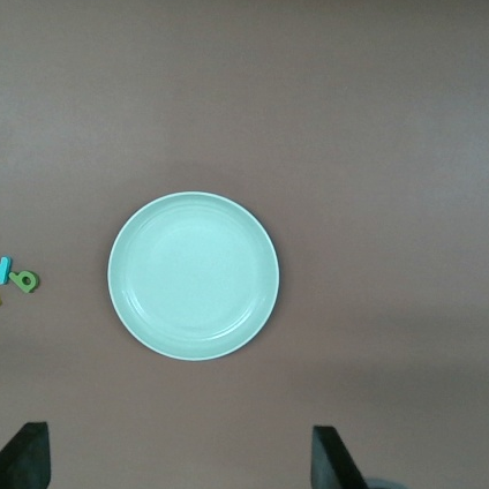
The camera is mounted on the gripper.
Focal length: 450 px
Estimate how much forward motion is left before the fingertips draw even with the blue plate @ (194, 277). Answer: 0.379 metres
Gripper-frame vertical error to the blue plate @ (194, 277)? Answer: 0.011 metres up
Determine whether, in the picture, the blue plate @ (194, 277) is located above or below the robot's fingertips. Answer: above
